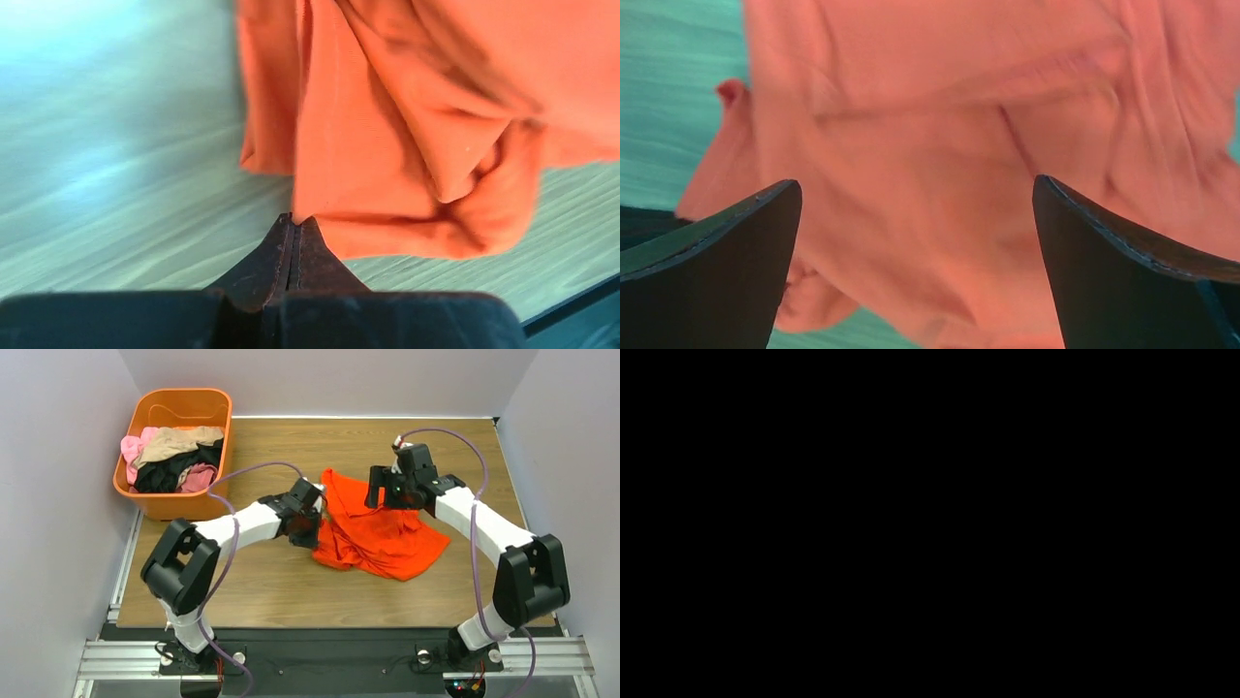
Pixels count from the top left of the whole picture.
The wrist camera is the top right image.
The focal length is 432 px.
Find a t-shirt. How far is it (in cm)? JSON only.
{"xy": [939, 85], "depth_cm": 21.8}
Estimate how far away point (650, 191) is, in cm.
33.1
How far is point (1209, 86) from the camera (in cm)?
21.1
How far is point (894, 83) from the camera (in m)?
0.221
